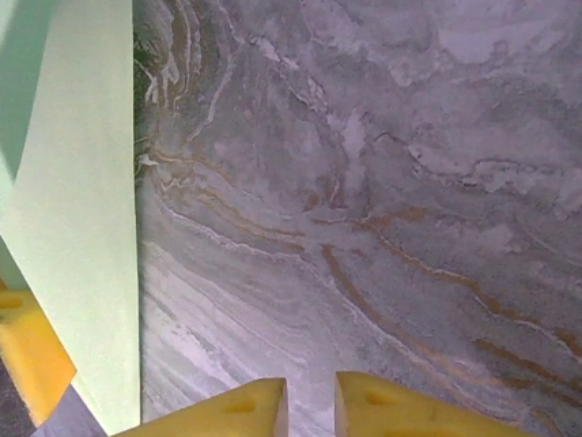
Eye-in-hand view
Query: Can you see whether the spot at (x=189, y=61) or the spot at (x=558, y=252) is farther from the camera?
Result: spot at (x=189, y=61)
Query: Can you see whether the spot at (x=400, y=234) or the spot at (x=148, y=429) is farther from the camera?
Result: spot at (x=400, y=234)
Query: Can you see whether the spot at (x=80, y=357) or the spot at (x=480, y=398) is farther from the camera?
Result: spot at (x=80, y=357)
